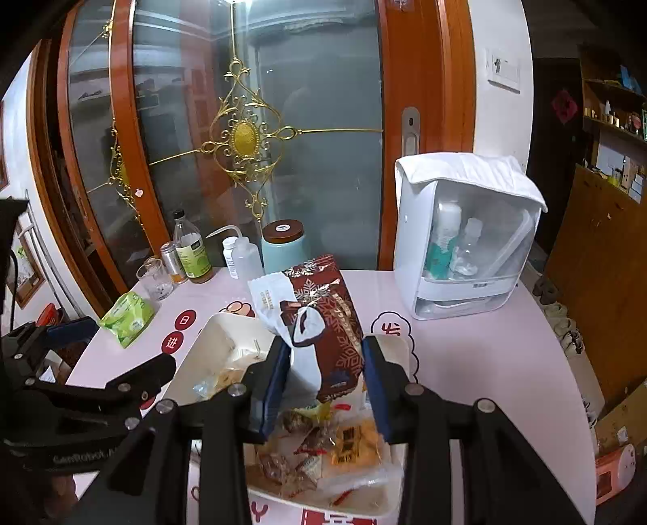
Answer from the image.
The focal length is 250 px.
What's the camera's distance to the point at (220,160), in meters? 0.482 m
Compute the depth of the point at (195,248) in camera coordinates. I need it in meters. 0.527 m
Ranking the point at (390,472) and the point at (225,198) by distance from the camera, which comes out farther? the point at (225,198)
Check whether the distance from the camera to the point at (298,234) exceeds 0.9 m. no
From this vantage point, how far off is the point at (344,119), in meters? 0.415 m
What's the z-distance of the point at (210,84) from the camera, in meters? 0.368 m
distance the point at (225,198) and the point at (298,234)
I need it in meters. 0.227 m
